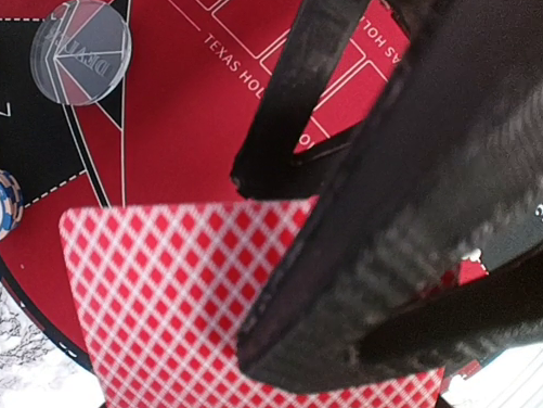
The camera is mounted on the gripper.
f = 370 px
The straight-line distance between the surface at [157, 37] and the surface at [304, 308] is 17.9 cm.
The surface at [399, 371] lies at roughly 4.7 cm from the camera.
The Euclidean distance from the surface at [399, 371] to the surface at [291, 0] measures 18.2 cm.
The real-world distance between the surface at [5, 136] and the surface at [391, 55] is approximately 22.9 cm.
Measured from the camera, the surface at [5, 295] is 20.0 cm away.
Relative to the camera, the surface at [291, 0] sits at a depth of 17.2 cm.
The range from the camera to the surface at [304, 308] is 3.9 cm.
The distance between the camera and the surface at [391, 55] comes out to 18.0 cm.
